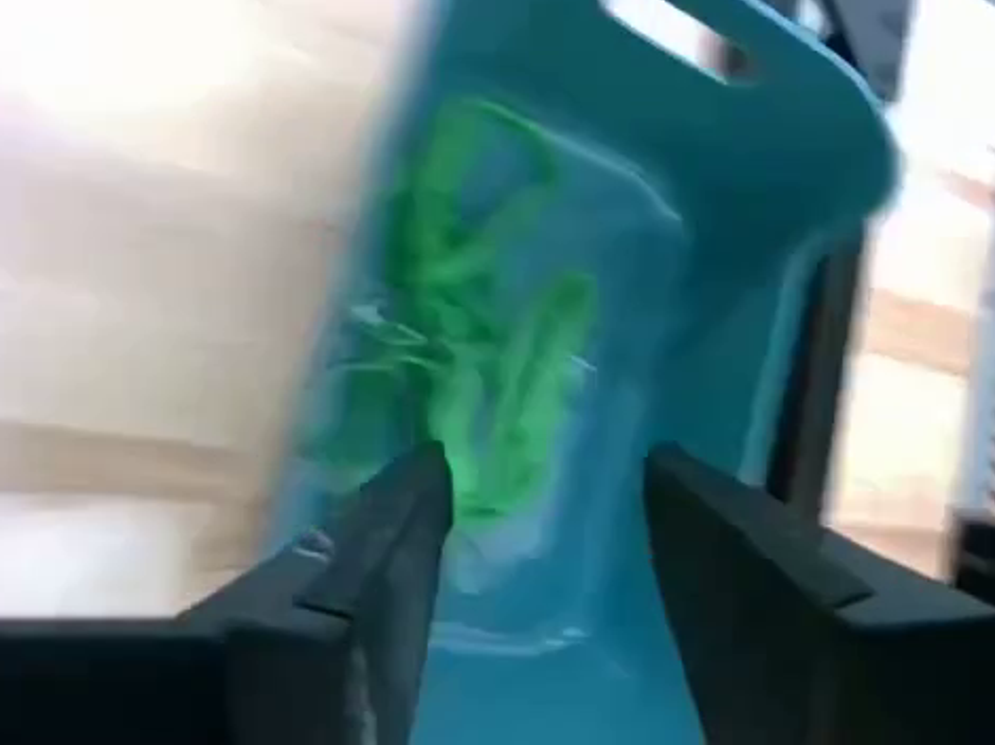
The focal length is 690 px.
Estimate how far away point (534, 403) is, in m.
0.232
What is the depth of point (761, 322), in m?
0.224
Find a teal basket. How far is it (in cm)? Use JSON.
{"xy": [614, 197], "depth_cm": 24.4}
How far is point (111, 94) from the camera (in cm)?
18.2
